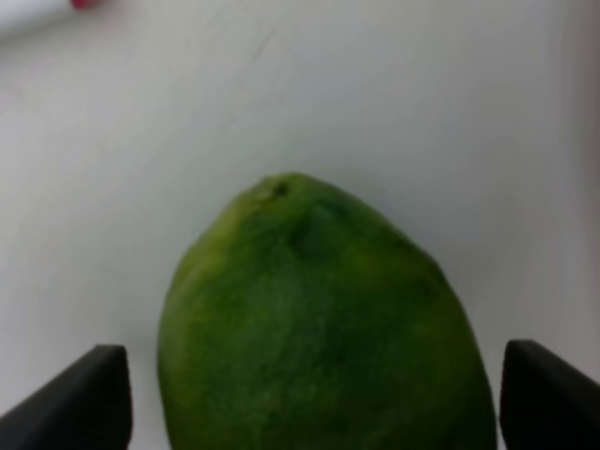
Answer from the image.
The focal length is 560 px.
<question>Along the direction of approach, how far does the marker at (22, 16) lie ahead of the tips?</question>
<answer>Approx. 19 mm.</answer>
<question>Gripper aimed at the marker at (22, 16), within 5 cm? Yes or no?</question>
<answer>No.</answer>
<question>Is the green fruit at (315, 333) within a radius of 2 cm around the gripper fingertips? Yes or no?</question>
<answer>No.</answer>
